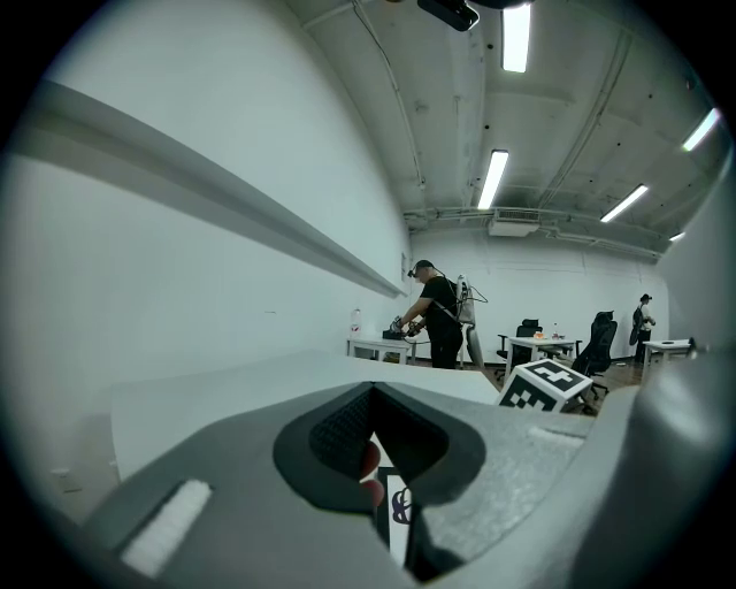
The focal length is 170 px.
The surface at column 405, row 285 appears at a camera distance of 3.26 meters.
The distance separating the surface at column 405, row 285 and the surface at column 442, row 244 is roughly 1.32 meters.
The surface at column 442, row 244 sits 3.55 meters from the camera.
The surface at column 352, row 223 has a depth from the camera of 1.32 meters.
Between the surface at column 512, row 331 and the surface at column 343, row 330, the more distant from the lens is the surface at column 512, row 331.
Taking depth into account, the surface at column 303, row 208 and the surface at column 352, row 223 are 0.56 meters apart.
